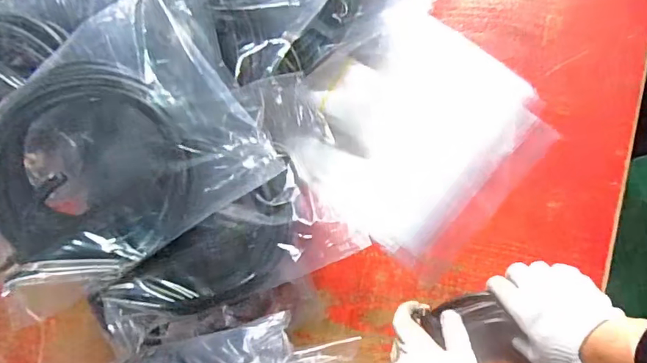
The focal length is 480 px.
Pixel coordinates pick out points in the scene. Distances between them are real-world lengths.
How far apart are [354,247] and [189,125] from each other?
0.227m

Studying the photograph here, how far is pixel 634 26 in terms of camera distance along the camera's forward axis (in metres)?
0.588

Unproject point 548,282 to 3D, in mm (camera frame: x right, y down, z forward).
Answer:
(268, 120, 528)

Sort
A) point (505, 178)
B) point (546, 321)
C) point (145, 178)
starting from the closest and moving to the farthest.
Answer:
point (546, 321)
point (145, 178)
point (505, 178)

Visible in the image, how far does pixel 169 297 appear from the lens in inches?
22.92

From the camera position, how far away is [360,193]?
0.653 meters

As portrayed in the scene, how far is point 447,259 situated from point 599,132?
254 millimetres

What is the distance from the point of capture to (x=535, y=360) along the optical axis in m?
0.505

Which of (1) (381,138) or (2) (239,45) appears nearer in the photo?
(2) (239,45)

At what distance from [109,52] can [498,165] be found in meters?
0.478

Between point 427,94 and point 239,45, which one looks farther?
point 427,94

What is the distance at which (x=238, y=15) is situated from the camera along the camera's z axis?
0.576m

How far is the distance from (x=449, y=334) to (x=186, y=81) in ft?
1.376

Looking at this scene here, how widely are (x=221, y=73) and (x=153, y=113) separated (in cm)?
8.8

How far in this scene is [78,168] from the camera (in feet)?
2.102

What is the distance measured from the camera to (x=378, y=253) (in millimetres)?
640

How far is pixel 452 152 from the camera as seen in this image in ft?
2.096

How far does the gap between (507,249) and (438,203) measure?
111 mm

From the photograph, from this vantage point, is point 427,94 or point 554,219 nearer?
point 554,219

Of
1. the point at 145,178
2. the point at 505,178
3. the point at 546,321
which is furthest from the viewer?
the point at 505,178

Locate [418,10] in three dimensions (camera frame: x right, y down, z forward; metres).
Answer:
(0.133, -0.231, 0.662)

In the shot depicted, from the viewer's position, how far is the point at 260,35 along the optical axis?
23.21 inches

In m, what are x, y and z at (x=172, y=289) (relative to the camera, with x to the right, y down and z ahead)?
(-0.175, 0.130, 0.577)
